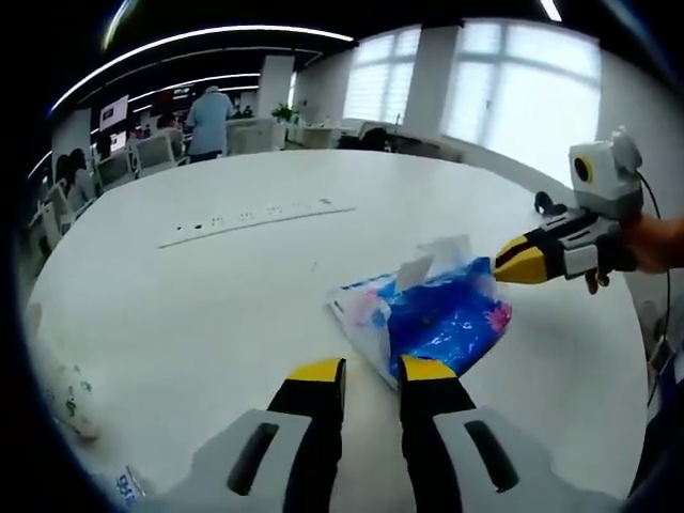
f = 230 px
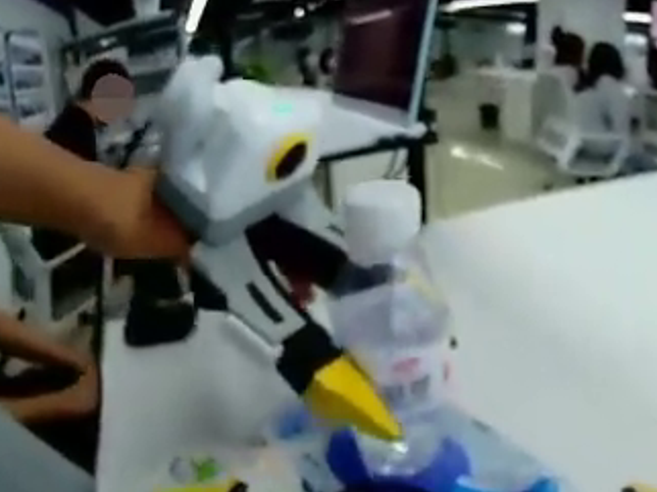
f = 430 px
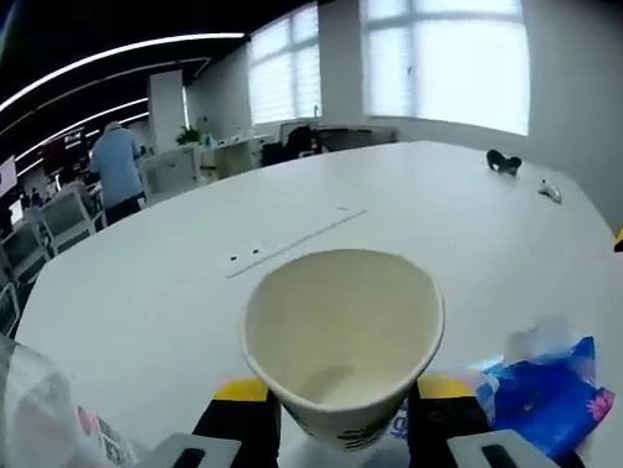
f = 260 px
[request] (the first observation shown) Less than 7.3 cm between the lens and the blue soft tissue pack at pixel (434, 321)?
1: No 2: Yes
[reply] 1
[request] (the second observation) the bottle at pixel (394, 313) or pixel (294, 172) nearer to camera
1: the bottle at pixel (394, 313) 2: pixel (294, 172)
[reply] 1
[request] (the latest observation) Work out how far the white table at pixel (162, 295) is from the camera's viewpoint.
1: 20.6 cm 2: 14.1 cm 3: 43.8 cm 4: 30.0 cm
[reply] 4
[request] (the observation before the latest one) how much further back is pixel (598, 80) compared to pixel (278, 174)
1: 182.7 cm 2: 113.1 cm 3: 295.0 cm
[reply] 1
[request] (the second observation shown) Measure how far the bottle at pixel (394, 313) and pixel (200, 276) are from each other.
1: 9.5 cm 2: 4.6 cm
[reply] 1
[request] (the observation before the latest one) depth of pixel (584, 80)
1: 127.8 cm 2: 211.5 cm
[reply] 2
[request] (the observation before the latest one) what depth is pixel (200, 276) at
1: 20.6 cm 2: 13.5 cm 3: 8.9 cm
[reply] 1
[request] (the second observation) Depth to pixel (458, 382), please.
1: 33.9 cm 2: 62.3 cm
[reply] 1
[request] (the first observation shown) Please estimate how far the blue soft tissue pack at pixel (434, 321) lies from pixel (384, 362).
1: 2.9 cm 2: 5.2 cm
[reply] 2
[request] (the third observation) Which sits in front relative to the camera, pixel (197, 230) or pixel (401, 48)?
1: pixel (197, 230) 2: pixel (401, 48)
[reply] 1
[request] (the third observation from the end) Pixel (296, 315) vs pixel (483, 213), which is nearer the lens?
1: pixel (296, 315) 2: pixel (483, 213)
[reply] 1
